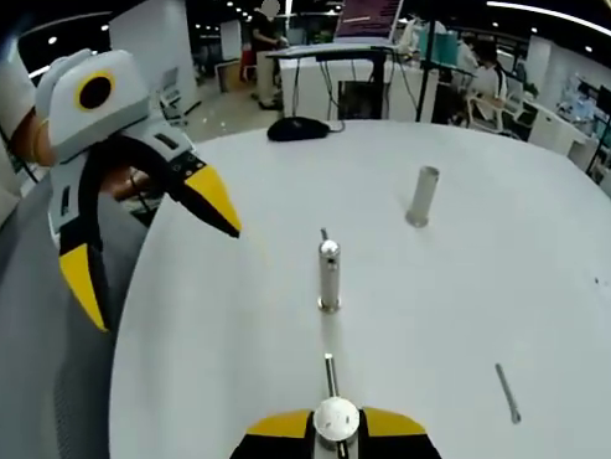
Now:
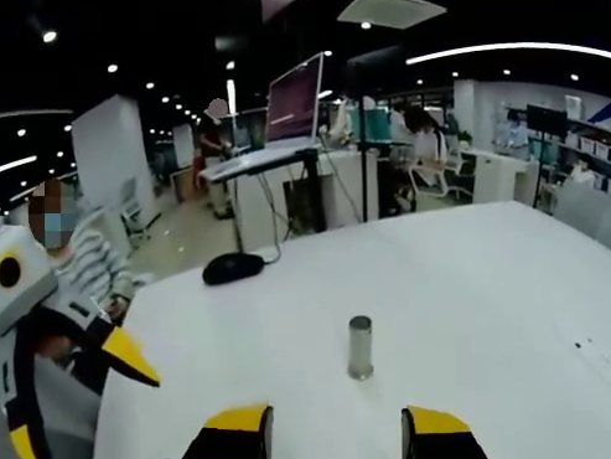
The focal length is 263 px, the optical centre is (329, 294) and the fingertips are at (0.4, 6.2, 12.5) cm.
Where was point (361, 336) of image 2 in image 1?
[428, 182]
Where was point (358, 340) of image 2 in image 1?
[424, 186]
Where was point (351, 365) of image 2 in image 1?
[410, 212]
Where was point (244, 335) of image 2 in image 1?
[310, 180]
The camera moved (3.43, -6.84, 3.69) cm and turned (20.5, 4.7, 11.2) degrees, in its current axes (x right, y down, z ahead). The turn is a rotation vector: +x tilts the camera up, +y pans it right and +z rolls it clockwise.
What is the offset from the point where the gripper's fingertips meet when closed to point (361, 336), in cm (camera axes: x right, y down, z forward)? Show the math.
In image 1: (428, 182)
Lens distortion: too large to triangulate
Estimated depth ≈ 21.2 cm
Right of the camera = (x - centre x) × depth / focal length = (361 - 329) × 21.2 / 263 = 2.6 cm
Down from the camera = (y - centre y) × depth / focal length = (336 - 294) × 21.2 / 263 = 3.4 cm
Offset = (right, down, depth) - fingertips = (2.6, 3.4, 21.2) - (0.4, 6.2, 12.5) = (2.2, -2.8, 8.7) cm
Between the fingers? no
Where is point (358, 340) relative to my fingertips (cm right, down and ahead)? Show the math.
In image 1: (424, 186)
Lens distortion: too large to triangulate
Estimated depth ≈ 21.6 cm
Right of the camera = (x - centre x) × depth / focal length = (358 - 329) × 21.6 / 263 = 2.4 cm
Down from the camera = (y - centre y) × depth / focal length = (340 - 294) × 21.6 / 263 = 3.8 cm
Offset = (right, down, depth) - fingertips = (2.4, 3.8, 21.6) - (0.4, 6.2, 12.5) = (2.0, -2.4, 9.1) cm
Between the fingers? no
